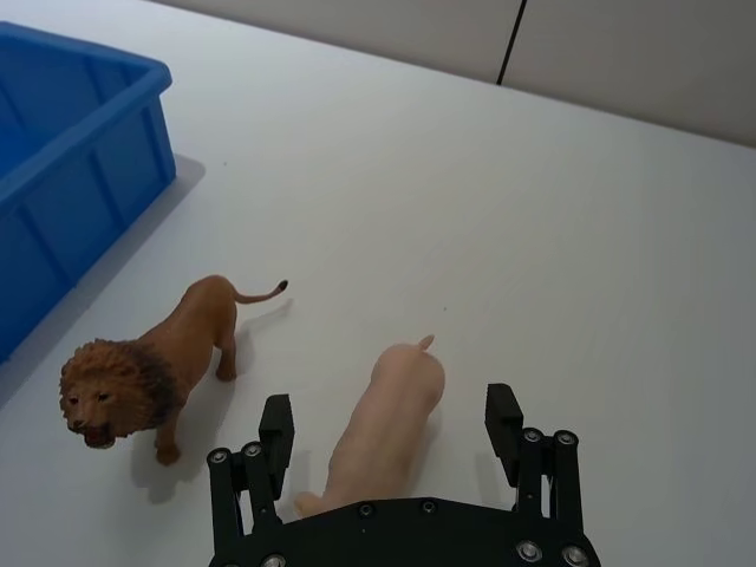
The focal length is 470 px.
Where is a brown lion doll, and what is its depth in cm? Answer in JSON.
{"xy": [122, 386], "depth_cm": 14.4}
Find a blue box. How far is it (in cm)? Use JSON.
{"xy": [85, 147], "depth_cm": 21.7}
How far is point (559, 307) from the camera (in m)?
0.268
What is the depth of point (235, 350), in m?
0.219
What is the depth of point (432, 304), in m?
0.262
